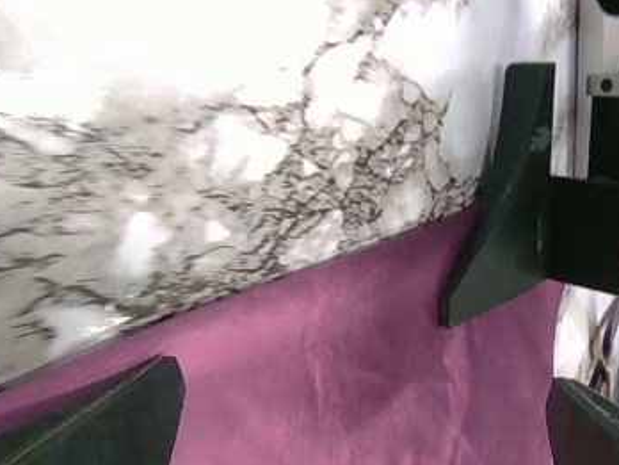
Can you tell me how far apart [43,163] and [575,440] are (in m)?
0.110

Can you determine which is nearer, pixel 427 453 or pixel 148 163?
pixel 148 163

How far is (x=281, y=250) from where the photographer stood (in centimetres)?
19.1

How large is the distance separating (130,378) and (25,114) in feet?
0.173

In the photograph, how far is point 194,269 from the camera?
0.538ft

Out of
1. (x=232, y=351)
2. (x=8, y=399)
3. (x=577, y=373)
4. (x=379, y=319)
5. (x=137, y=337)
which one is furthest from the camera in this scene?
(x=577, y=373)

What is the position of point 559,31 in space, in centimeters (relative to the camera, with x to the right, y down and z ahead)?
(14.4, -11.5, 40.1)

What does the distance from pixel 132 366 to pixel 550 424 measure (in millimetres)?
89

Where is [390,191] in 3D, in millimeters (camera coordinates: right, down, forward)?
(28, -14, 241)

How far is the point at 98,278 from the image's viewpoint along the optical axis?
0.142 meters

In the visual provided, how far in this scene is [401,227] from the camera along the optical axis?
0.814 ft

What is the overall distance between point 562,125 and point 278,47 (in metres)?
0.279

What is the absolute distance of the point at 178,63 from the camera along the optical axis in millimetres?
159

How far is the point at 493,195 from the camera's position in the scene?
29.3 cm

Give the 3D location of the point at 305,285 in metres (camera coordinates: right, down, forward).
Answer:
(-0.001, 0.015, 0.200)

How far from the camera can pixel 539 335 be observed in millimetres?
398

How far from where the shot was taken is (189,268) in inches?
6.41

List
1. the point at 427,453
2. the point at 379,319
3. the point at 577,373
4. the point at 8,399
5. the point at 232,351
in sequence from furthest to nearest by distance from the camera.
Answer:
1. the point at 577,373
2. the point at 427,453
3. the point at 379,319
4. the point at 232,351
5. the point at 8,399

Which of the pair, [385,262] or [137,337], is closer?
[137,337]

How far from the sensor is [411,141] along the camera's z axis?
0.827 feet

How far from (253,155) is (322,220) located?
0.117ft

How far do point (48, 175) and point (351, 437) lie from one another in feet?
0.436

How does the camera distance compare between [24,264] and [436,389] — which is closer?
[24,264]
